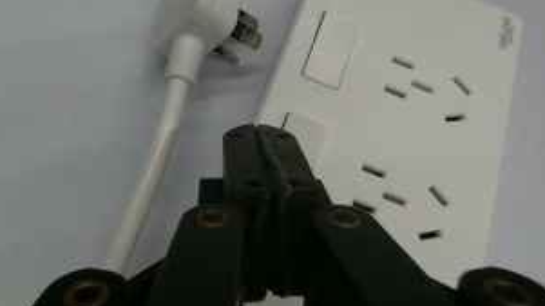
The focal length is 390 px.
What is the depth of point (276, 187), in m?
0.08
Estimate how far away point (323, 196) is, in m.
0.09
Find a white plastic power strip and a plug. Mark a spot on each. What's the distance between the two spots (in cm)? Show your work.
White plastic power strip: pixel (392, 87), depth ~ 13.9 cm
Plug: pixel (201, 17), depth ~ 12.8 cm
Gap across the image ~ 7.0 cm
Depth gap = 13.9 - 12.8 = 1.1 cm
Straight-line distance = sqrt(gap across the image**2 + depth gap**2) = sqrt(7.0**2 + 1.1**2) = 7.1 cm
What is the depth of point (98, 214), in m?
0.14
